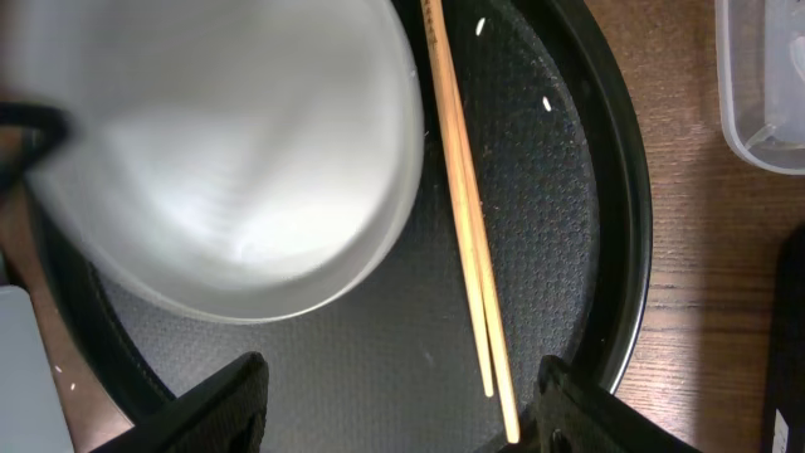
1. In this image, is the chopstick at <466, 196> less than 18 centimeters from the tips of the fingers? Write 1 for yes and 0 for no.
1
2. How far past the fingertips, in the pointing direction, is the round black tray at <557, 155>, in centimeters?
10.1 centimeters
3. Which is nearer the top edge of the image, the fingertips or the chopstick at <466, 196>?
the chopstick at <466, 196>
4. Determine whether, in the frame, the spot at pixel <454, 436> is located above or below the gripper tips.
below
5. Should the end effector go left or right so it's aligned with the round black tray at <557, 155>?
right
